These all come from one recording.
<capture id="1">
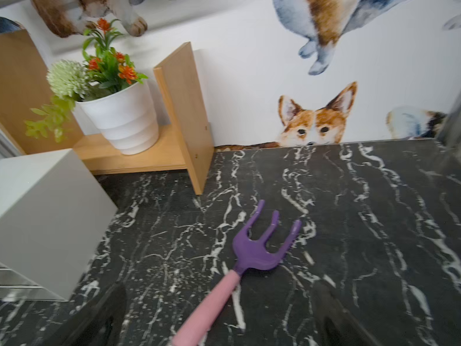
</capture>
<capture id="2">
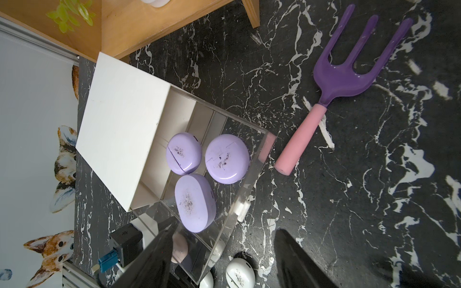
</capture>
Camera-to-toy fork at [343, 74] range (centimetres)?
Depth: 21 cm.
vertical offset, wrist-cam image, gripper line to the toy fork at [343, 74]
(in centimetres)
Just 7 cm up.
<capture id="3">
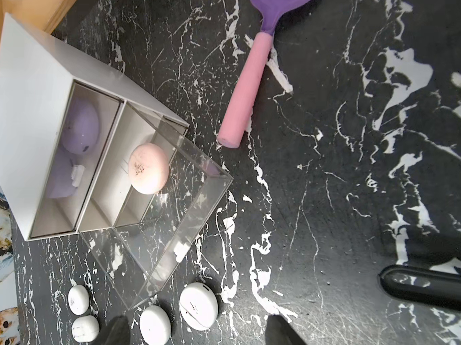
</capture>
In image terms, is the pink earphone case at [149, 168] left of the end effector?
Yes
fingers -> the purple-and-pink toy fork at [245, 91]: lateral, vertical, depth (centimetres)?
5 cm to the right, 8 cm up and 18 cm forward in the hand's frame.
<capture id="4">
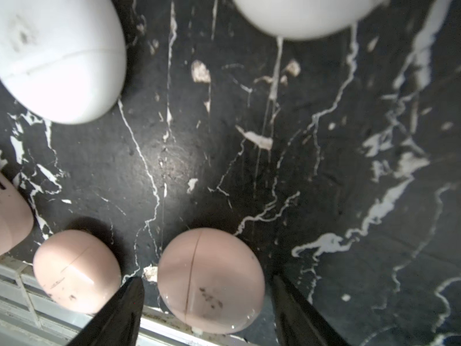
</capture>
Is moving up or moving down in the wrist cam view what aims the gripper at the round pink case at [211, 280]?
The answer is up.
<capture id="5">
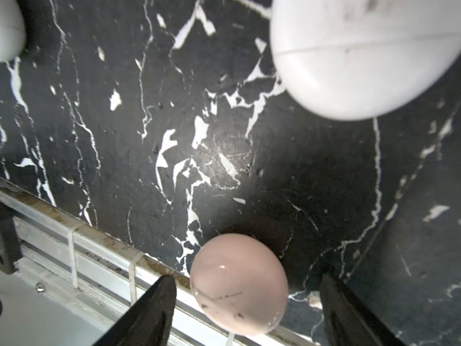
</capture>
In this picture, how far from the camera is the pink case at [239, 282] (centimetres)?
Around 9 cm.
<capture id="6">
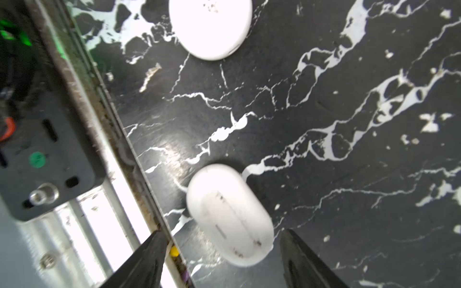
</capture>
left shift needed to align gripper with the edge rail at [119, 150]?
Yes
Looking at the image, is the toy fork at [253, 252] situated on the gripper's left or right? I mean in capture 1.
The toy fork at [253, 252]? right.
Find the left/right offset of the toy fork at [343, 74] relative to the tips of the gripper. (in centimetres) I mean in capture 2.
About 16 cm to the right.
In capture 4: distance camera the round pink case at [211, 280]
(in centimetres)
8 cm.
